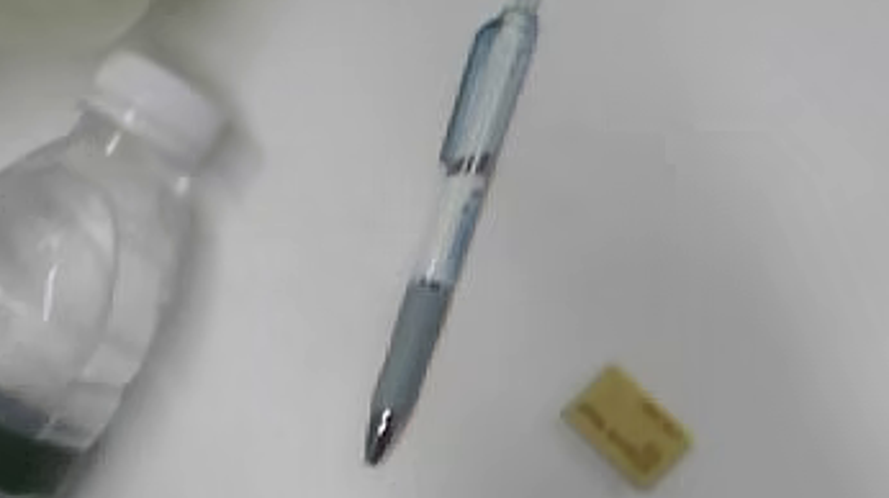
Would someone who claims the yellow eraser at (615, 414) lies right of the image centre be mistaken?

No

Would a small pan to the left move the yellow eraser closer to the edge of the picture?

Yes

